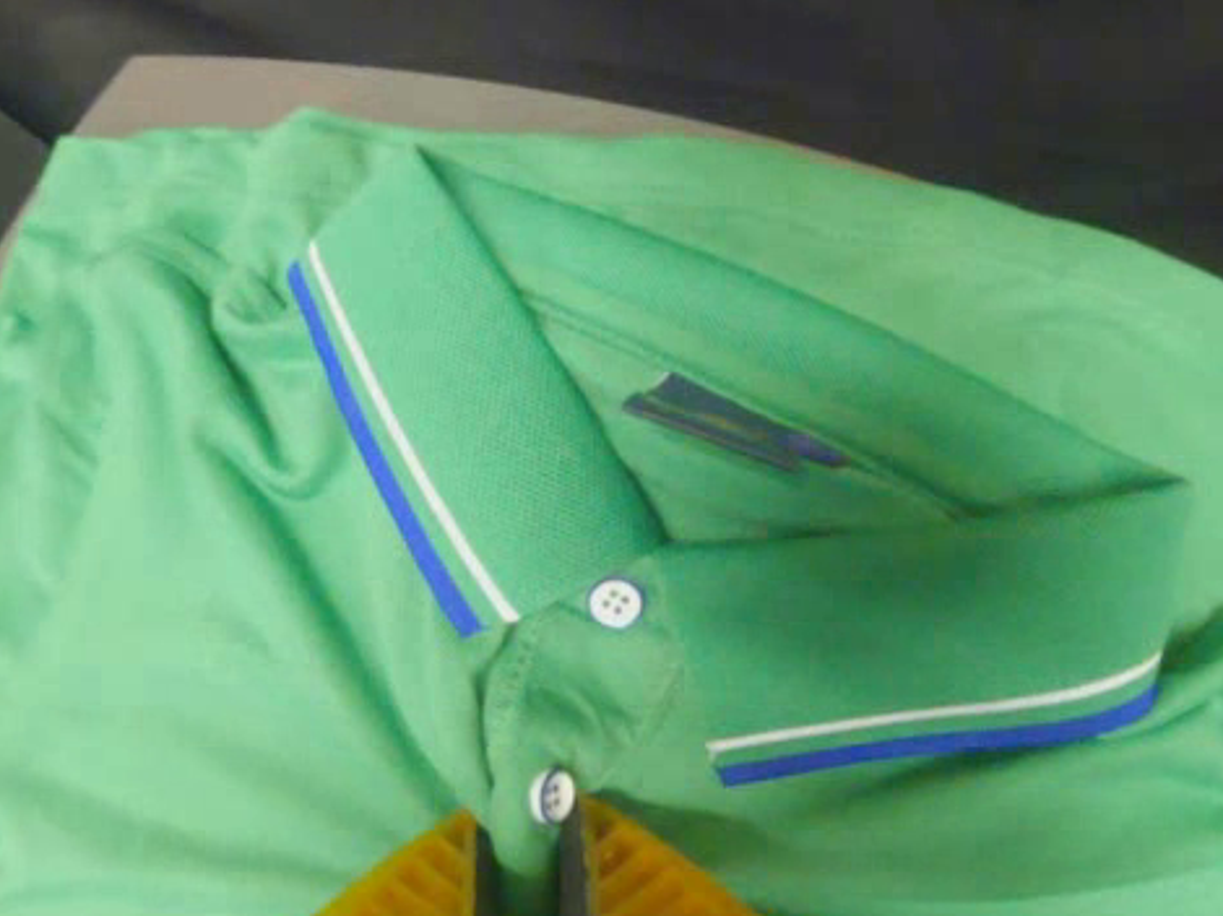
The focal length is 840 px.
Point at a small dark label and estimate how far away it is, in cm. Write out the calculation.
Position in the image: (729, 422)
Edges: (647, 390), (840, 468)
Size in the image = √((840 - 647)² + (468 - 390)²) = 208 px
Actual size ≈ 4.0 cm
Distance from the camera = focal length × actual size / size in the image = 840 × 4.0 / 208 = 16.2 cm
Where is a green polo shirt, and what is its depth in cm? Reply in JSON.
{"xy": [209, 633], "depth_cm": 16.4}
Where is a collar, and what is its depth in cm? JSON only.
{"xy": [464, 399], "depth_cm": 15.4}
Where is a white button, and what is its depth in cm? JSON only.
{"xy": [552, 797], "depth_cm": 14.0}
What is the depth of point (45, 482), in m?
0.180
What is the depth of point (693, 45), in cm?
56.9
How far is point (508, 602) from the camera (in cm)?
14.7
